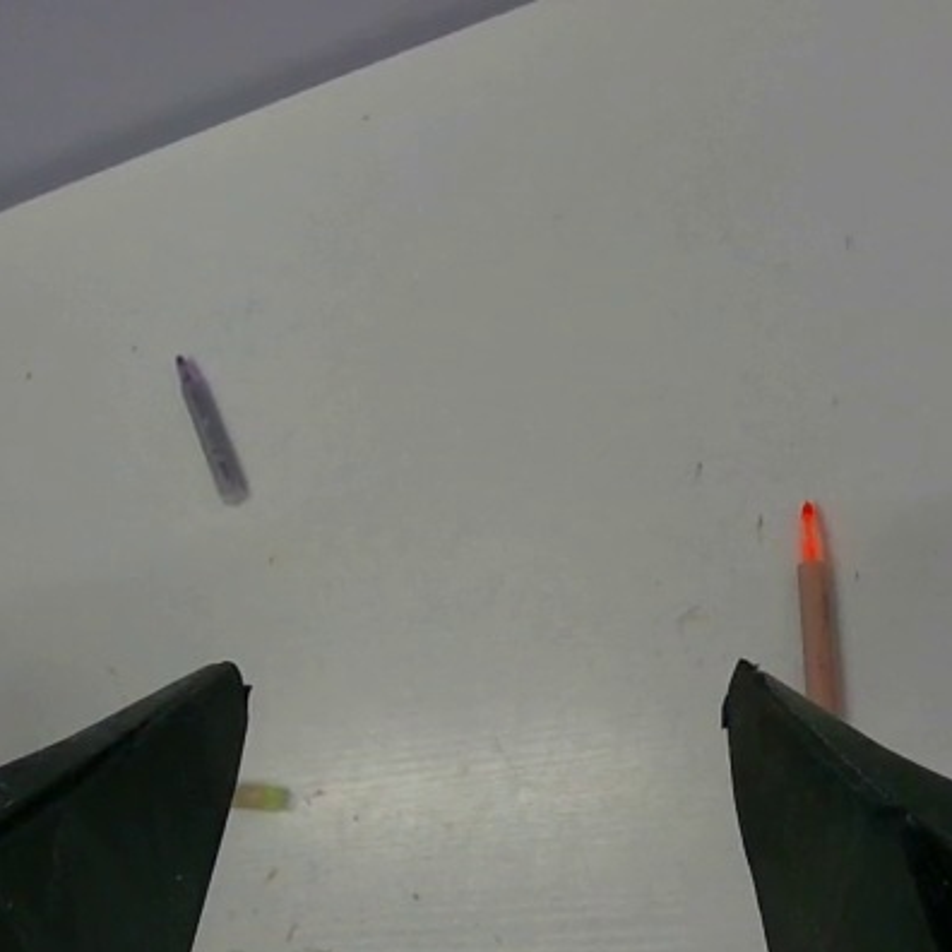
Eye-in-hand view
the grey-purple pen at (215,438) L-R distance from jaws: Left: 15.7cm.
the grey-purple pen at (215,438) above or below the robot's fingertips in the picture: Above.
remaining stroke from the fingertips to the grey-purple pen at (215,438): 29.3cm.
